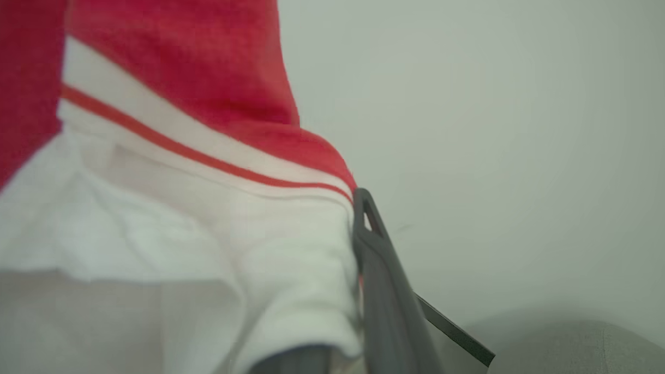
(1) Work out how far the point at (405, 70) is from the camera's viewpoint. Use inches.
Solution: About 19.0 in.
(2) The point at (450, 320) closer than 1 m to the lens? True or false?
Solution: true
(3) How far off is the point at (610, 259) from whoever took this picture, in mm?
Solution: Its depth is about 388 mm.
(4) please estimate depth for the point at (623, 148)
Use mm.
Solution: It's roughly 339 mm from the lens.
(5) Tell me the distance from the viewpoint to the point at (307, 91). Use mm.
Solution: Its depth is about 629 mm.
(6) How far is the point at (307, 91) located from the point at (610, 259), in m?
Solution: Around 0.630 m, point to point.
